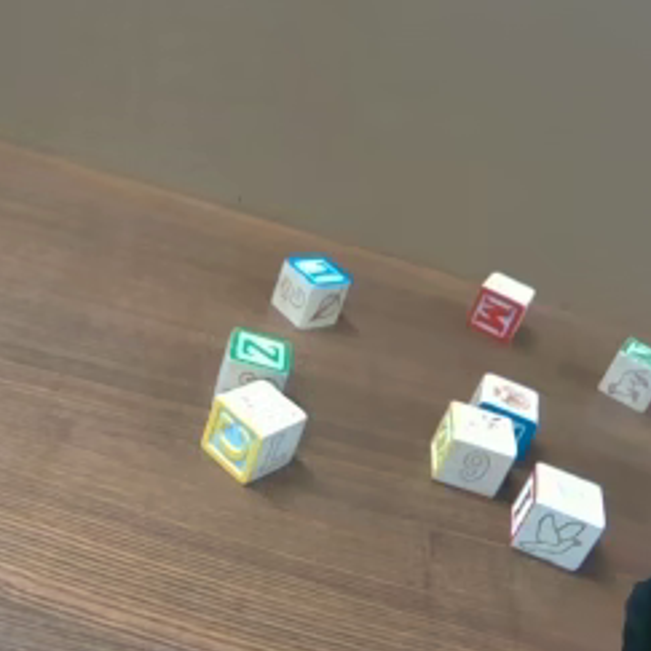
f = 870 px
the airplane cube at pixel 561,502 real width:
1.4 in
